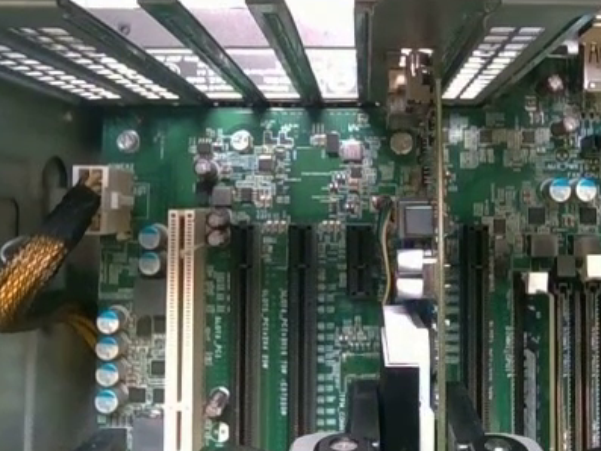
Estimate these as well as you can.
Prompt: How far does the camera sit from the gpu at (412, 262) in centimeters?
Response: 15.4

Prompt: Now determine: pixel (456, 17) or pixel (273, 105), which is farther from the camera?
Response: pixel (273, 105)

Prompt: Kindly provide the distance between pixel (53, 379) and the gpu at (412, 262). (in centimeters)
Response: 13.1

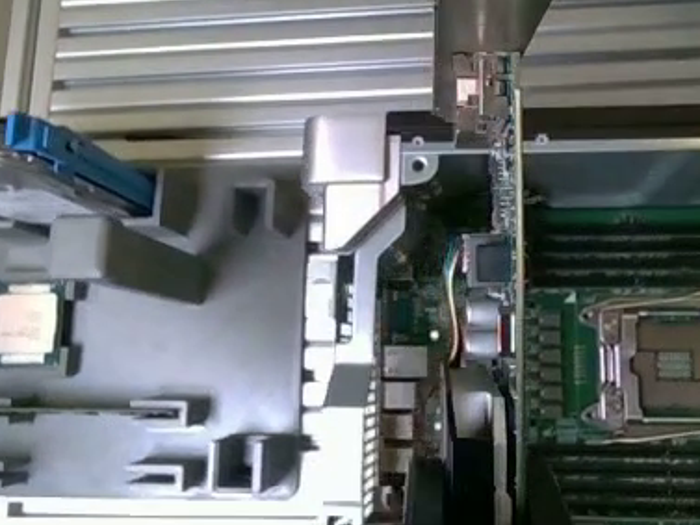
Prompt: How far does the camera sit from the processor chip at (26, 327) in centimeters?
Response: 47.9

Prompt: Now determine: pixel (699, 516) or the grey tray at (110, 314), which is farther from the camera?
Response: grey tray at (110, 314)

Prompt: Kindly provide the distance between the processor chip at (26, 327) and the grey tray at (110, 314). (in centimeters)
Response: 4.9

